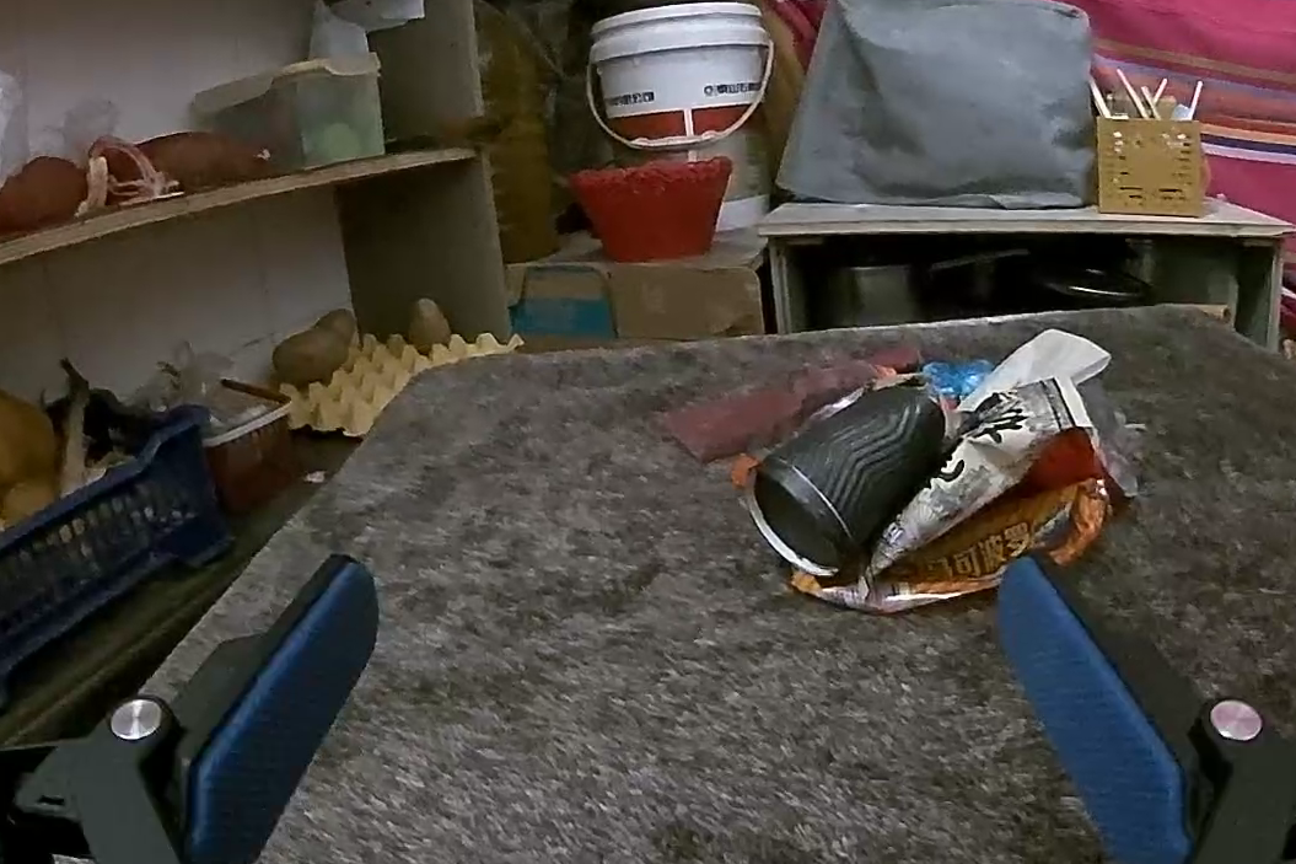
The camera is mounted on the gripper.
Since the grey shaggy table cover seen at <635, 747> won't move, the grey-covered appliance seen at <942, 96> must go to the left in the image to meet it.
Since the black ribbed cup seen at <850, 473> won't move, the grey shaggy table cover seen at <635, 747> must go to the right in the image to meet it.
Left/right direction to push the grey-covered appliance seen at <942, 96> to the white bucket seen at <678, 71>: left.
the grey-covered appliance seen at <942, 96> is the destination; in depth from the camera, the black ribbed cup seen at <850, 473> goes farther
Along the image's vertical axis, the black ribbed cup seen at <850, 473> is displaced from the grey shaggy table cover seen at <635, 747> in this direction: up.
Judged by distance to the camera, the black ribbed cup seen at <850, 473> versus the white bucket seen at <678, 71> is closer.
Pushing the grey-covered appliance seen at <942, 96> to the grey shaggy table cover seen at <635, 747> moves it, in depth from the camera, closer
